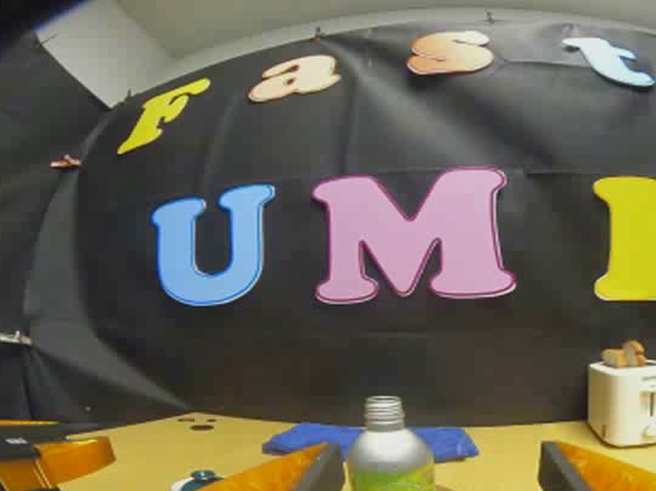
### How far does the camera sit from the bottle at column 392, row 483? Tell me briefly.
Roughly 21cm from the viewpoint.

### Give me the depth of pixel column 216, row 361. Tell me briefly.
About 83cm.

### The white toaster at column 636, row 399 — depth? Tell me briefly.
About 39cm.

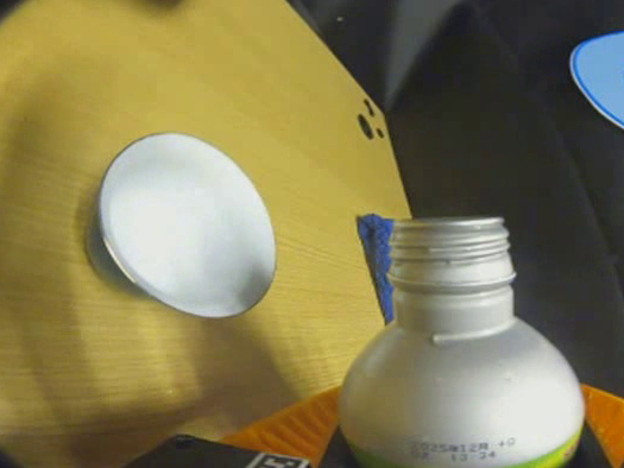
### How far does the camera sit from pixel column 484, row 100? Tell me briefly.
Roughly 62cm from the viewpoint.

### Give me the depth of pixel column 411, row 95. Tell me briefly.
About 72cm.

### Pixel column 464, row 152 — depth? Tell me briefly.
About 63cm.

